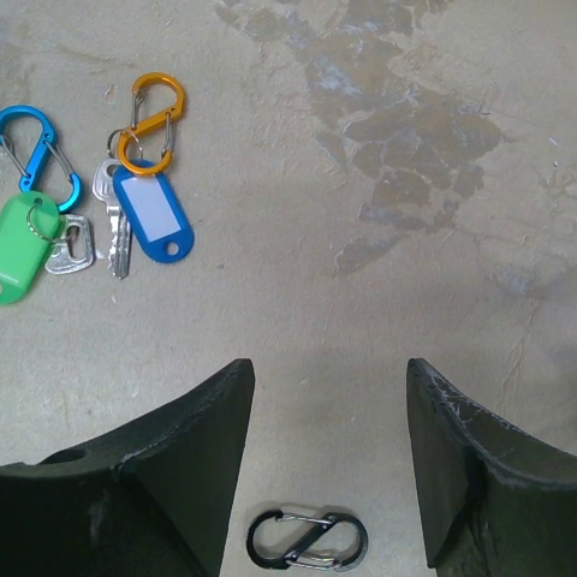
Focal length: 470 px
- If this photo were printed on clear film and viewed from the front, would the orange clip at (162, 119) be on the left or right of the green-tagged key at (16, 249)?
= right
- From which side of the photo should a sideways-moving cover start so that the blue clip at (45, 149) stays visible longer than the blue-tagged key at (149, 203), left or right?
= right
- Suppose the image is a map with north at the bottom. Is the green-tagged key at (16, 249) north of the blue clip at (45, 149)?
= yes
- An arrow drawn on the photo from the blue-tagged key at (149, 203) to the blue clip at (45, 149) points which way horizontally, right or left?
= left
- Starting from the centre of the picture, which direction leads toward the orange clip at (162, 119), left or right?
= left
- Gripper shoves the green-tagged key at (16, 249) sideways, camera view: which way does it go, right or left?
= left
